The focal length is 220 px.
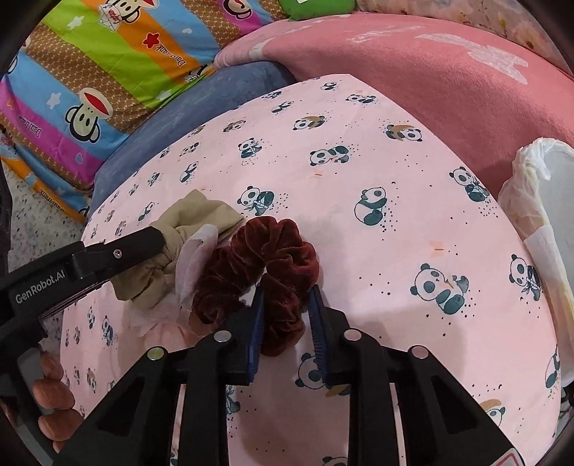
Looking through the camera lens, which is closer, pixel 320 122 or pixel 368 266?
pixel 368 266

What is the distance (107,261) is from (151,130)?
649 mm

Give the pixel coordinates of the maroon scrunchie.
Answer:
(258,272)

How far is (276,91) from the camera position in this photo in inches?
11.87

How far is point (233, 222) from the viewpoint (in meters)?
0.168

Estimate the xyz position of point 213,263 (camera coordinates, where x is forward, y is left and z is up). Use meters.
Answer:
(0.131, 0.046, -0.013)

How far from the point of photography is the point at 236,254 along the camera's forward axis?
130 mm

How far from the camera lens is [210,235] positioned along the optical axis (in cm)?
12.8

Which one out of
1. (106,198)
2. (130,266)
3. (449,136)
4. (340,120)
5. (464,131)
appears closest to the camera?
(130,266)

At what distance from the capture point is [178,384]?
0.063 metres

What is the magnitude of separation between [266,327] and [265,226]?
0.057 metres

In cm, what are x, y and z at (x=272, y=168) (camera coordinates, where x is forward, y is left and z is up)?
(19.4, 1.4, 6.6)

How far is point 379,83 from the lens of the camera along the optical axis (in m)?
0.291

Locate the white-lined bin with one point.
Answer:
(538, 201)

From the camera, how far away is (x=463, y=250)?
10.4 centimetres

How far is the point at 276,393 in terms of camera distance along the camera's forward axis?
0.104m

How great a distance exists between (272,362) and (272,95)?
1.130 ft

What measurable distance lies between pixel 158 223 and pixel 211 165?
11.8 centimetres

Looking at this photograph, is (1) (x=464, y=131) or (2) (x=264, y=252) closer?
(2) (x=264, y=252)
